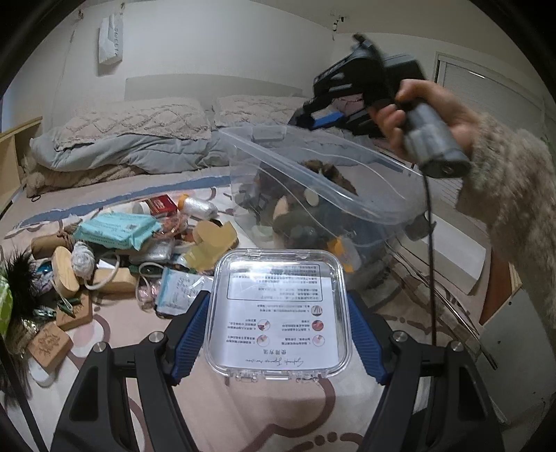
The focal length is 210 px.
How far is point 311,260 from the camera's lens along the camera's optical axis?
0.125 m

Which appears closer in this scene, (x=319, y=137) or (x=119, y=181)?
(x=319, y=137)

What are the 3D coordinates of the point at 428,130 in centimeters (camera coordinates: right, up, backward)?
(12.3, 8.8, -12.5)

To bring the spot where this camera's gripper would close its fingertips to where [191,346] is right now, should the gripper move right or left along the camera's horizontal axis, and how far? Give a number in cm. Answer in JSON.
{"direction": "left", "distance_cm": 3.6}

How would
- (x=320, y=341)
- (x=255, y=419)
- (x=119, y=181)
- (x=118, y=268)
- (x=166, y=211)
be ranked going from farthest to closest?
(x=119, y=181)
(x=166, y=211)
(x=118, y=268)
(x=255, y=419)
(x=320, y=341)

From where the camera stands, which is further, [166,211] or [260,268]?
[166,211]

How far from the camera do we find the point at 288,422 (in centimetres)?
16.5

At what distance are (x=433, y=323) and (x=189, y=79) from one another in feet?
4.589

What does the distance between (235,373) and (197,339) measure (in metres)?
0.023

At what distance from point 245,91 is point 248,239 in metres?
1.110

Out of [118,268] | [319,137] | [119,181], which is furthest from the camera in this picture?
[119,181]

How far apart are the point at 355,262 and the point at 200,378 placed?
0.232m

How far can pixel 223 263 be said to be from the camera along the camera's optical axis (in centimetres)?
12.2

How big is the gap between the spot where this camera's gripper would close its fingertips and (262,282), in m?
0.020

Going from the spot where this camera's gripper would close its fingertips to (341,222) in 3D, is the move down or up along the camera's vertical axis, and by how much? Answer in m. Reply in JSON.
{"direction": "up", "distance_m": 0.053}

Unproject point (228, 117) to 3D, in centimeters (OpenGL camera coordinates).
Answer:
(-20.3, 51.9, -79.6)

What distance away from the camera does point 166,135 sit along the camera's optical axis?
2.124ft

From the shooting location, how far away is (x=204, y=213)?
1.424 ft

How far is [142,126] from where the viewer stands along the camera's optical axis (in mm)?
593

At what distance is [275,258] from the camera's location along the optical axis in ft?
0.412

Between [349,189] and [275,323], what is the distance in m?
0.334

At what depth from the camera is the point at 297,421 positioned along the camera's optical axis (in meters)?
0.166

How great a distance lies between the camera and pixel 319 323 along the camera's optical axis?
0.101 meters

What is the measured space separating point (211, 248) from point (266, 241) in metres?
0.103

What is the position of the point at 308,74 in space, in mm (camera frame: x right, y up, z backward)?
(232, 1173, -1190)

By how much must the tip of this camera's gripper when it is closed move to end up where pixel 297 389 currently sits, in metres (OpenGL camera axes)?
(0.025, -0.138, -0.069)

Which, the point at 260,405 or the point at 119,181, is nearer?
the point at 260,405
